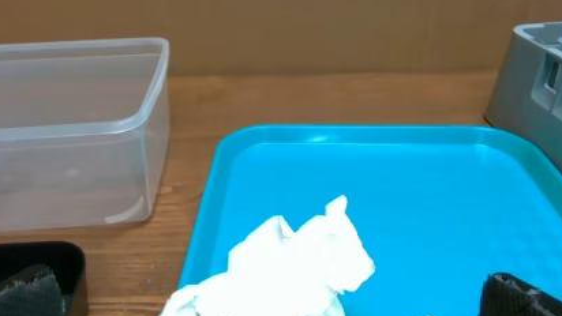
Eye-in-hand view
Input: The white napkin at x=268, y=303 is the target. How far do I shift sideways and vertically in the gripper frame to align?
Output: It's 0.1 inches to the left and 4.6 inches down in the gripper's frame.
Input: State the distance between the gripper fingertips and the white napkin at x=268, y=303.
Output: The gap is 6.1 inches.
